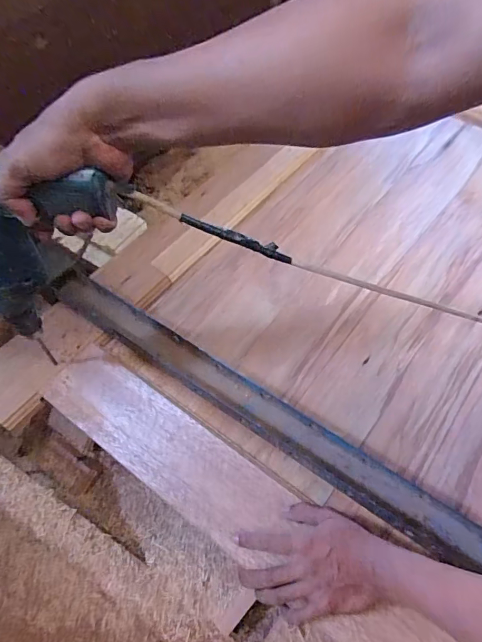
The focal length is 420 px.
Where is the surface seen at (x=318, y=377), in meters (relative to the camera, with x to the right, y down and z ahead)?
(0.115, 0.085, 0.605)

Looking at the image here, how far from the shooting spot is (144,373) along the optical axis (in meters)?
0.62

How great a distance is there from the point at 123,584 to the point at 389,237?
2.369 feet

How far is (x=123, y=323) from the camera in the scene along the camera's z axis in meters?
0.66

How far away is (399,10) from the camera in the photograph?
10.29 inches

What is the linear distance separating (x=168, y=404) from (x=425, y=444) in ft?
1.17

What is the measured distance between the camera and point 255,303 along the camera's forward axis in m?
0.68

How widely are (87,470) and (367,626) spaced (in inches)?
22.52

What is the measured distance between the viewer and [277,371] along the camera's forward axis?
0.61m

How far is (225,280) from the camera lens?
710mm

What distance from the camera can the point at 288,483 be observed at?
0.52m

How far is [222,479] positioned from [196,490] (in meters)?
0.04

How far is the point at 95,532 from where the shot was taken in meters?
0.61

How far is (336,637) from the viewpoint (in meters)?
0.41

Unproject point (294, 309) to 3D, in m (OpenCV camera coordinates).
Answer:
(0.086, -0.016, 0.670)

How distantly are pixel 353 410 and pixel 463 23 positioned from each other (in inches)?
17.25

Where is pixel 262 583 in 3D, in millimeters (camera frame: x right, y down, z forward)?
(23, 288, 423)

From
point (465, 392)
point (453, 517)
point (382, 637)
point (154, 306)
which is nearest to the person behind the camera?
point (382, 637)

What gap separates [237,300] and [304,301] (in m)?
0.11

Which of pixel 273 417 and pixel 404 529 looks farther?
pixel 273 417

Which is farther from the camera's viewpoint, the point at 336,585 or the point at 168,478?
the point at 168,478

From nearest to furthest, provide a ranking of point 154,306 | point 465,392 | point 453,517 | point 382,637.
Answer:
point 382,637, point 453,517, point 465,392, point 154,306

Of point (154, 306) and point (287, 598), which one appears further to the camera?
point (154, 306)
